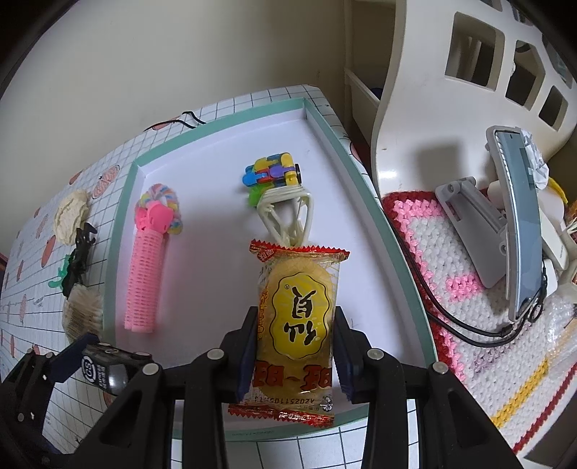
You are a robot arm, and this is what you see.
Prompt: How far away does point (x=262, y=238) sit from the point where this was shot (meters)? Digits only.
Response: 0.17

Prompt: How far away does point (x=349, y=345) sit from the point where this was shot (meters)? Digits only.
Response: 0.08

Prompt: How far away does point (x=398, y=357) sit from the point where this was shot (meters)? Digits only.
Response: 0.13

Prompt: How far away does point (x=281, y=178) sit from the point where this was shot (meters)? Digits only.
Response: 0.16

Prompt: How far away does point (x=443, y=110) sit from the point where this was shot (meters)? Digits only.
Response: 0.13

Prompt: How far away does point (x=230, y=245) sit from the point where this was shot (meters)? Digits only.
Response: 0.17

